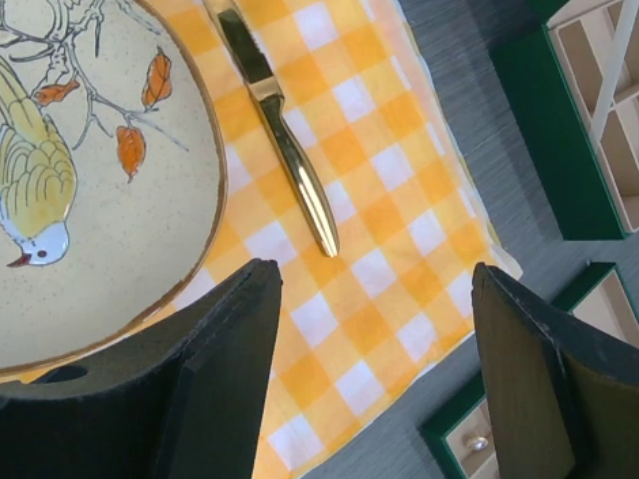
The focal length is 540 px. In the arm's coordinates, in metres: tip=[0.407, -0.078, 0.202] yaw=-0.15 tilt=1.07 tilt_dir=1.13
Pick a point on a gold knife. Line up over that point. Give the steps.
Gold knife: at (268, 97)
Spot straight below the gripper: (230, 270)
Gap right in the image ≈ 0.019 m
Gap up in the image ≈ 0.105 m
Image right, in the arm's axes = (cos(yaw), sin(yaw)) = (cos(-0.15), sin(-0.15)) = (0.989, -0.149)
Image up, in the arm's axes = (-sin(yaw), cos(yaw)) = (0.149, 0.989)
Move = gap right × image right + gap up × image up = 0.019 × (0.989, -0.149) + 0.105 × (0.149, 0.989) = (0.034, 0.101) m
Goal = tip + move = (0.407, -0.078) + (0.034, 0.101) = (0.441, 0.023) m
Distance to move = √(0.034² + 0.101²) = 0.107 m
Lined up before moving (within 0.02 m)? 0.107 ≥ 0.02, so no
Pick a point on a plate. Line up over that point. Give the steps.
Plate: at (87, 155)
Spot straight below the gripper: (230, 270)
Gap right in the image ≈ -0.075 m
Gap up in the image ≈ 0.057 m
Image right, in the arm's axes = (cos(yaw), sin(yaw)) = (cos(-0.15), sin(-0.15)) = (0.989, -0.149)
Image up, in the arm's axes = (-sin(yaw), cos(yaw)) = (0.149, 0.989)
Move = gap right × image right + gap up × image up = -0.075 × (0.989, -0.149) + 0.057 × (0.149, 0.989) = (-0.066, 0.068) m
Goal = tip + move = (0.407, -0.078) + (-0.066, 0.068) = (0.341, -0.010) m
Distance to move = √((-0.066)² + 0.068²) = 0.095 m
Lined up before moving (within 0.02 m)? 0.095 ≥ 0.02, so no
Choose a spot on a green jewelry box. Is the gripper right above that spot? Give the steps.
Green jewelry box: at (624, 172)
Spot straight below the gripper: (230, 270)
Gap right in the image ≈ 0.331 m
Gap up in the image ≈ 0.085 m
Image right, in the arm's axes = (cos(yaw), sin(yaw)) = (cos(-0.15), sin(-0.15)) = (0.989, -0.149)
Image up, in the arm's axes = (-sin(yaw), cos(yaw)) = (0.149, 0.989)
Move = gap right × image right + gap up × image up = 0.331 × (0.989, -0.149) + 0.085 × (0.149, 0.989) = (0.340, 0.035) m
Goal = tip + move = (0.407, -0.078) + (0.340, 0.035) = (0.747, -0.043) m
Distance to move = √(0.340² + 0.035²) = 0.342 m
Lined up (within 0.02 m)? 0.342 ≥ 0.02, so no
